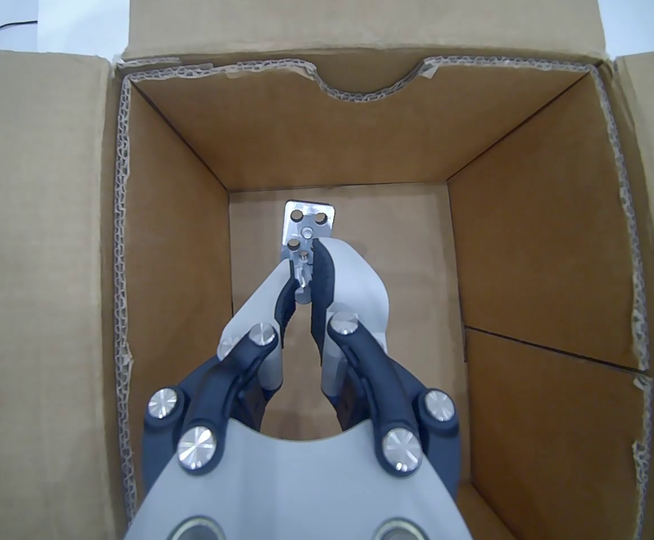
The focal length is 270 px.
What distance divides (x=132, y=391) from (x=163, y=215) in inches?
3.29

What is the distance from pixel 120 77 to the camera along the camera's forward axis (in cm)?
10.9

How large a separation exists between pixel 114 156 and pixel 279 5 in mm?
97

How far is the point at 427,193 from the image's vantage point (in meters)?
0.27

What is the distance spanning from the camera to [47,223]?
0.305 feet

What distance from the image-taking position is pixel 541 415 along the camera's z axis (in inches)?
7.33

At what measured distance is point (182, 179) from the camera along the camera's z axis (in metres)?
0.16

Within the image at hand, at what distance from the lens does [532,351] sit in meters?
0.19

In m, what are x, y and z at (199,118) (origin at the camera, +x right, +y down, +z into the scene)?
(-0.071, -0.084, 0.142)

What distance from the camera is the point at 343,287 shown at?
103 millimetres

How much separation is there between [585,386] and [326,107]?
8.46 inches

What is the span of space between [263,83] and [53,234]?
10.9 centimetres

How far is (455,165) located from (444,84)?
115 millimetres

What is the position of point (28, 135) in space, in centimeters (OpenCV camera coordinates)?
(-11.9, -5.4, 9.2)

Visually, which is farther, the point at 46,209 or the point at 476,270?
the point at 476,270

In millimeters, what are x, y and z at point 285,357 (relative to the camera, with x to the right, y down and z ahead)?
(-42, 83, 253)

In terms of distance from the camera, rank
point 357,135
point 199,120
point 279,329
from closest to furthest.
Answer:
point 279,329 < point 199,120 < point 357,135

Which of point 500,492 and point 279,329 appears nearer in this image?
point 279,329

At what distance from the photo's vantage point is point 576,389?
0.16 metres

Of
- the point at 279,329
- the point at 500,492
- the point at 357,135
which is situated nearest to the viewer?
the point at 279,329

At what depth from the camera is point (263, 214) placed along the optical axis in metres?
0.26

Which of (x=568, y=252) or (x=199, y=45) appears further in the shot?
(x=568, y=252)

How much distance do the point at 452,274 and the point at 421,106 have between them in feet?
0.55
